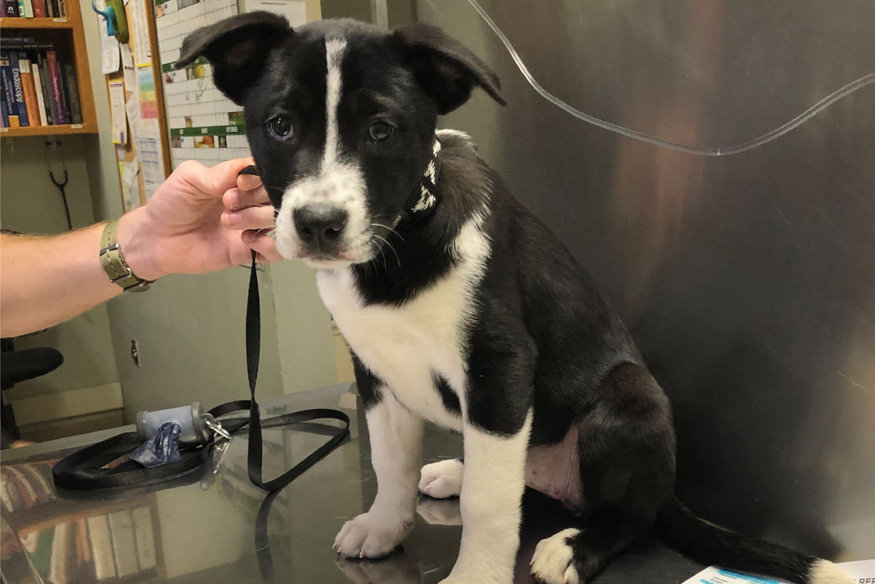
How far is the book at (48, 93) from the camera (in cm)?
351.8
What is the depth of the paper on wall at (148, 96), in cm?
283.2
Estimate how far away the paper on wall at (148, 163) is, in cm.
294.7
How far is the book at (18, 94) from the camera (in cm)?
345.3
